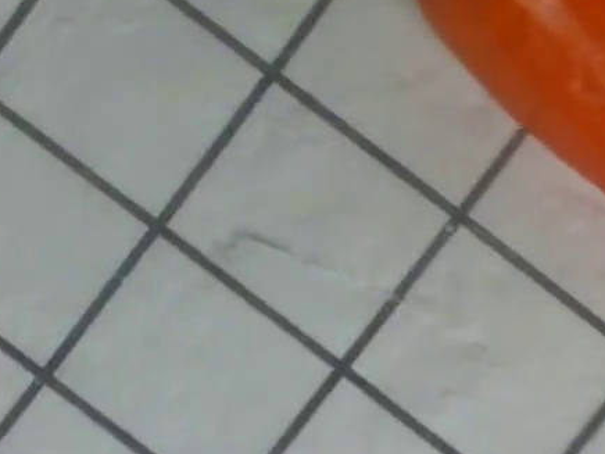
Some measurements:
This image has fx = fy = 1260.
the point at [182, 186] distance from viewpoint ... 0.26 m
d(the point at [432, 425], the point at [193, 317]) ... 0.06 m
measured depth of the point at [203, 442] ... 0.26 m
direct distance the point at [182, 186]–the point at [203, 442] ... 0.05 m
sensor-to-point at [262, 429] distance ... 0.26 m
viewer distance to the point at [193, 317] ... 0.26 m
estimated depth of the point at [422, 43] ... 0.26 m
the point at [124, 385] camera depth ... 0.26 m
